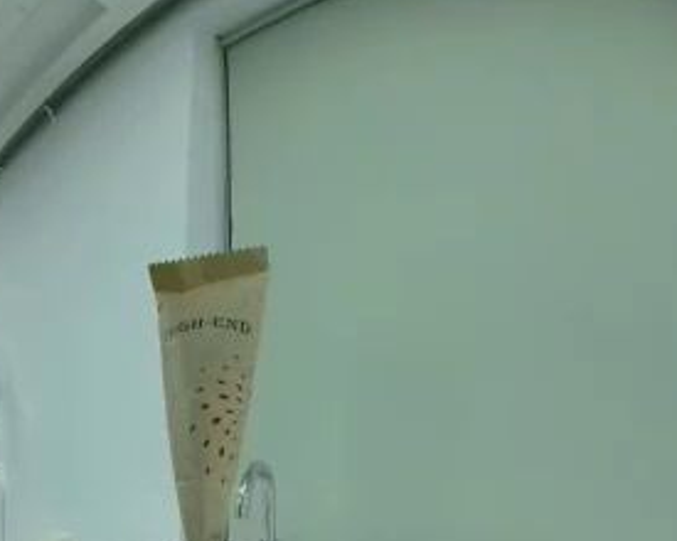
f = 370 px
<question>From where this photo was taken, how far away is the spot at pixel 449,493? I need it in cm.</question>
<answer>Depth: 66 cm.</answer>
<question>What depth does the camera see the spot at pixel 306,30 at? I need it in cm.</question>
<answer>135 cm, roughly.</answer>
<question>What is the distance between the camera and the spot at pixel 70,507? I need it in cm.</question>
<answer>It's about 72 cm away.</answer>
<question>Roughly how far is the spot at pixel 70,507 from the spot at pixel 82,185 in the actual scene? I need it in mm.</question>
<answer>My estimate is 1206 mm.</answer>
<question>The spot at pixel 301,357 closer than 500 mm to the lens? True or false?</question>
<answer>False.</answer>
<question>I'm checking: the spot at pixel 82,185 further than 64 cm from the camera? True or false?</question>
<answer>True.</answer>
